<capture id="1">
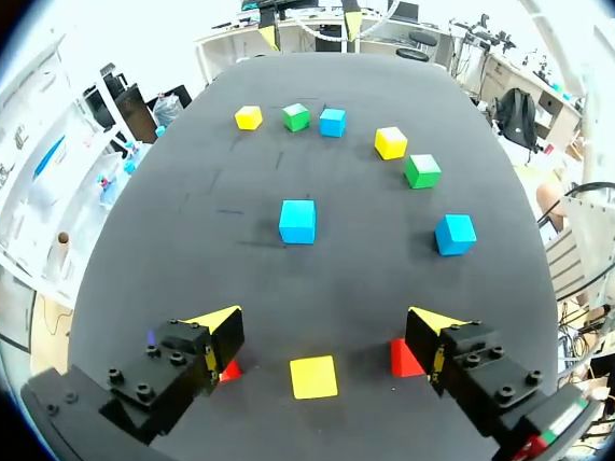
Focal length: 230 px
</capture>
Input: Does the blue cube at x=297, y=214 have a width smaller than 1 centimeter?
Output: nope
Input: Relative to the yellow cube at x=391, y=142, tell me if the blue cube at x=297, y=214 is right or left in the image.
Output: left
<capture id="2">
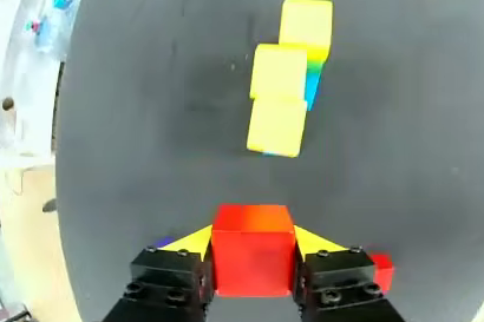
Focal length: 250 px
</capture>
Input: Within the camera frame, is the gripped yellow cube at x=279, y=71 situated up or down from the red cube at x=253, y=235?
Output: up
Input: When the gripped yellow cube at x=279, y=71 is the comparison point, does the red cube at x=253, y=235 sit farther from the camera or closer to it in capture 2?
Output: closer
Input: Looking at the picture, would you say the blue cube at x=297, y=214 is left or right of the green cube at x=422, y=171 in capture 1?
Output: left
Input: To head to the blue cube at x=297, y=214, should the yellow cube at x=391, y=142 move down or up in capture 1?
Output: down
